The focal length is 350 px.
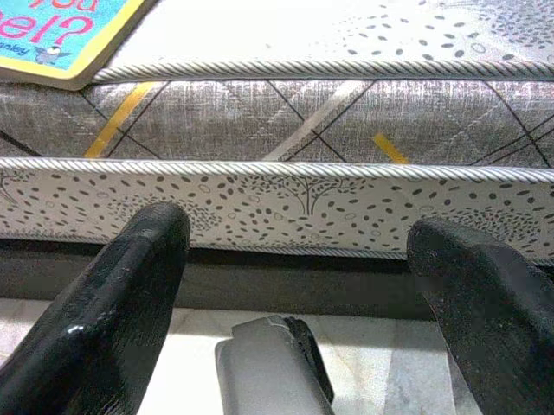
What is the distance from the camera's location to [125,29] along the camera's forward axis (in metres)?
0.266

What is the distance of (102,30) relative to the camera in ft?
0.855

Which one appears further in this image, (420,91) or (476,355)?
(420,91)

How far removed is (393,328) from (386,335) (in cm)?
1.7

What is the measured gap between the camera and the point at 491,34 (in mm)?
238

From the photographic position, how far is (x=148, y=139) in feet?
0.862

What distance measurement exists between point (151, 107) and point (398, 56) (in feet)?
0.561

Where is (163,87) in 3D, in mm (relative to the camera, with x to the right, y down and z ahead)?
(-79, -81, 241)

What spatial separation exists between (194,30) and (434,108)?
179mm

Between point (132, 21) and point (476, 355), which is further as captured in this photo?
point (132, 21)

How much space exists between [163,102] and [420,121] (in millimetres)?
175

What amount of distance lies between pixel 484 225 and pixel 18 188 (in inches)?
16.06

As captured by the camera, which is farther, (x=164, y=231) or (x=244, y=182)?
(x=244, y=182)

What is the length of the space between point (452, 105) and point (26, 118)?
29.9 centimetres

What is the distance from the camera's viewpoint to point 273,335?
25.4 centimetres

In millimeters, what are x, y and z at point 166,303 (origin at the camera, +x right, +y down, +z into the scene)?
(-26, 23, 81)

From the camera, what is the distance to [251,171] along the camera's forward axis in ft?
0.856

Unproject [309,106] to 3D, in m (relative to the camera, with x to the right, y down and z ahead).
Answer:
(0.020, -0.067, 0.236)

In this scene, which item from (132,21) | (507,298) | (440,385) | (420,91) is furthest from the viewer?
(440,385)

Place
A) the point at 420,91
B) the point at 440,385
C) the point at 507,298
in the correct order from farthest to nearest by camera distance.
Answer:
the point at 440,385 → the point at 420,91 → the point at 507,298

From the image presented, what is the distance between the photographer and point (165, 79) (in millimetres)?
242

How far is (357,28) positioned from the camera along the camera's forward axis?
0.818 ft

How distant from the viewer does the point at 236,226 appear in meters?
0.333
